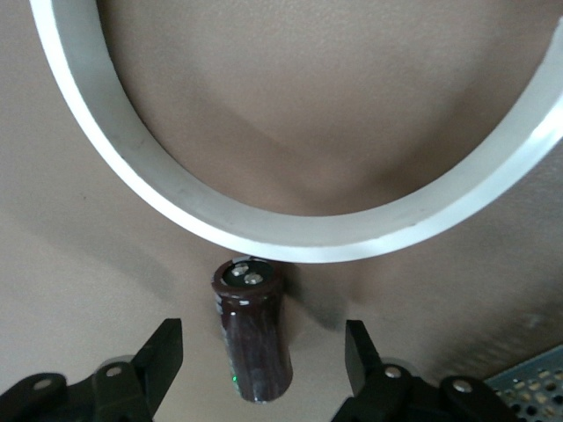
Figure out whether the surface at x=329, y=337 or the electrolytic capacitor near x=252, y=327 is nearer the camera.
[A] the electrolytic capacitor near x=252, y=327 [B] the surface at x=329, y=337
[A]
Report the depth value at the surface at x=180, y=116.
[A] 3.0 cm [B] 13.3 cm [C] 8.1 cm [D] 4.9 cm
[B]
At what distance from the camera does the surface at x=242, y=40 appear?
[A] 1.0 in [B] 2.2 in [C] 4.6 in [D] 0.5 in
[C]
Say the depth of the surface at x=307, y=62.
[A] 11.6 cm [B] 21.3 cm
[A]
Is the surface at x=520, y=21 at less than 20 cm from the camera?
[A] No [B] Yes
[B]
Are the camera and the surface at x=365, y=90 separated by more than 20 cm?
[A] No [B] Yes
[A]
